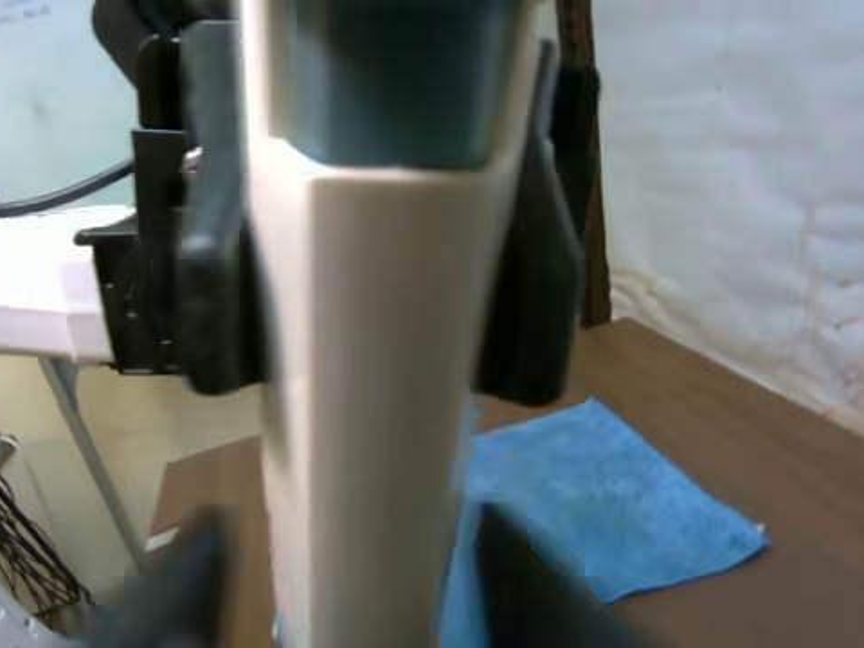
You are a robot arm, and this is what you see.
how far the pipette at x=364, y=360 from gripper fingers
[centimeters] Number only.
4.7

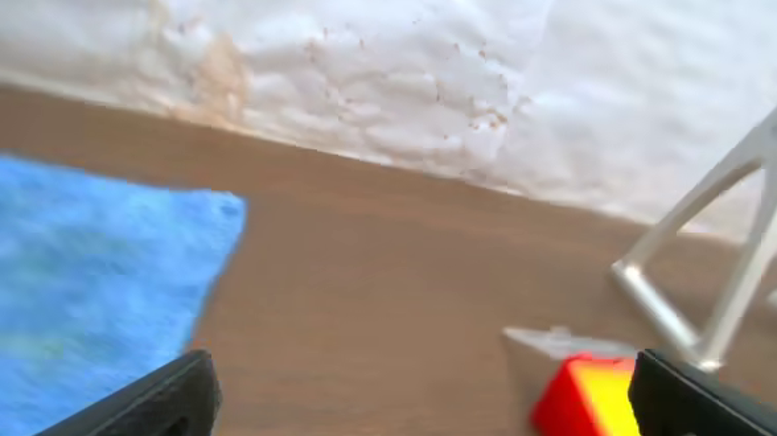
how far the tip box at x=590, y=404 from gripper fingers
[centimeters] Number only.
21.3

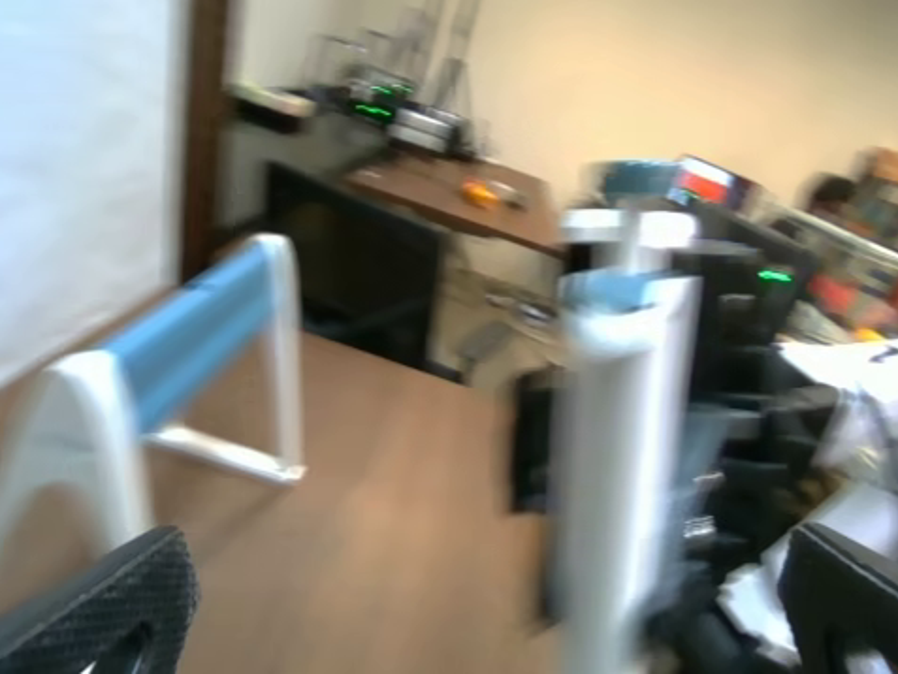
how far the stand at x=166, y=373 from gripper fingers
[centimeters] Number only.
37.0

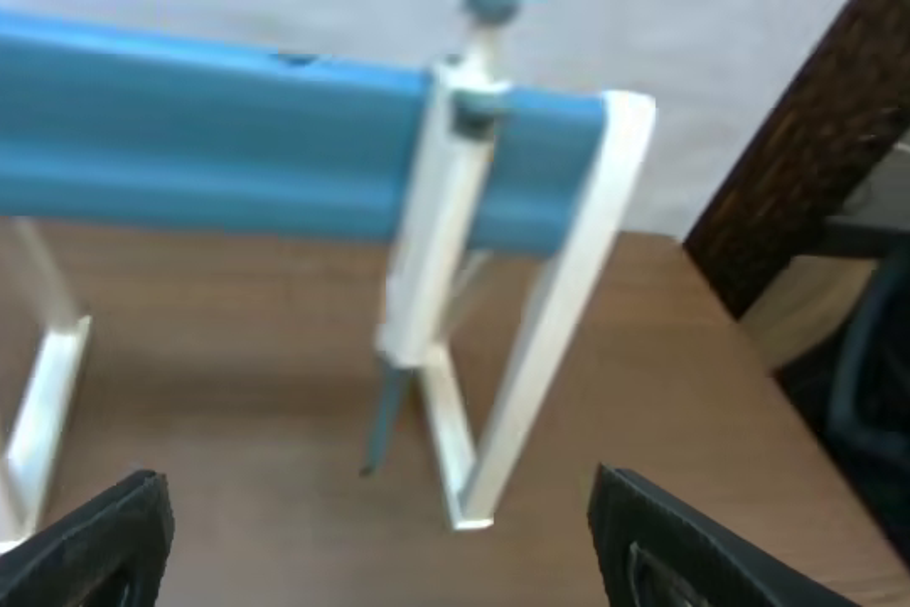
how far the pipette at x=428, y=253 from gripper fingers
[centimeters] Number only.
13.9

